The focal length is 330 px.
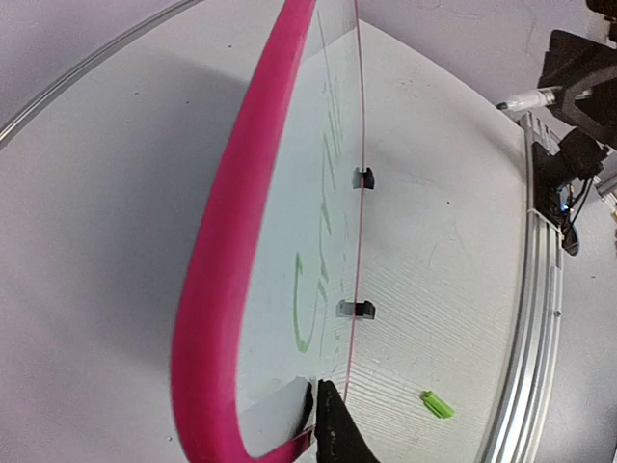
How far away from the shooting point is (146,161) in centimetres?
33.6

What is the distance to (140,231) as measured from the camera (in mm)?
302

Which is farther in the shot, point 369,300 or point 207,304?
point 369,300

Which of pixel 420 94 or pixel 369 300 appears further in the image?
pixel 420 94

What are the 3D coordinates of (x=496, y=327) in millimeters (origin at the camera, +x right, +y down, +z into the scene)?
(257, 133, 363)

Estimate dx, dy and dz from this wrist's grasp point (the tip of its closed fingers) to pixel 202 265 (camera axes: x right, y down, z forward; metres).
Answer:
(-0.014, -0.046, -0.050)

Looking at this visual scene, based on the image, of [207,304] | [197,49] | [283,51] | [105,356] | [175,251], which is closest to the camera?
[207,304]

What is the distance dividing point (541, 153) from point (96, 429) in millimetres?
828

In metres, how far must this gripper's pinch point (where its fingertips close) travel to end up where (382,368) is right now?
0.246

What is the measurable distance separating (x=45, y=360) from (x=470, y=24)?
33.51 inches

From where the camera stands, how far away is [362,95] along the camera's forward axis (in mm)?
478

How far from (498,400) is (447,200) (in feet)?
0.923

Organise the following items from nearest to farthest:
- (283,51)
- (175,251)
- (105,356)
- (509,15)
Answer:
(283,51) → (105,356) → (175,251) → (509,15)

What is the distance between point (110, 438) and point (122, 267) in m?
0.162

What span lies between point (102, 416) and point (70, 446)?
4.8cm

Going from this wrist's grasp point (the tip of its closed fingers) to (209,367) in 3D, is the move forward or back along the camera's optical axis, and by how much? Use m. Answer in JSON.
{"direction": "back", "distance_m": 0.055}

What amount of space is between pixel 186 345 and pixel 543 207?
62.0 centimetres

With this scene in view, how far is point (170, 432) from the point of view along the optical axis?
231 mm

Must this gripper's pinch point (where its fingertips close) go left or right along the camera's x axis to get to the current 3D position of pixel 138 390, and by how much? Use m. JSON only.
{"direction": "left", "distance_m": 0.143}

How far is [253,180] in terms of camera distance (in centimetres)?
5.0

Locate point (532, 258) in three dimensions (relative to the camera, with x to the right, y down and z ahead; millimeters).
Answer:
(362, 51, 422)

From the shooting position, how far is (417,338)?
33.0 centimetres

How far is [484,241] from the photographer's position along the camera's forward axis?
418 mm

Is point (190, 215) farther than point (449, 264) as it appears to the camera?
No

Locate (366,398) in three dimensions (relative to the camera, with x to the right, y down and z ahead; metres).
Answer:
(0.066, 0.170, 0.288)

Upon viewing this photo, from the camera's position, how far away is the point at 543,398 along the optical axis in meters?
0.321

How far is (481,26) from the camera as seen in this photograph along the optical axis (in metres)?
0.517
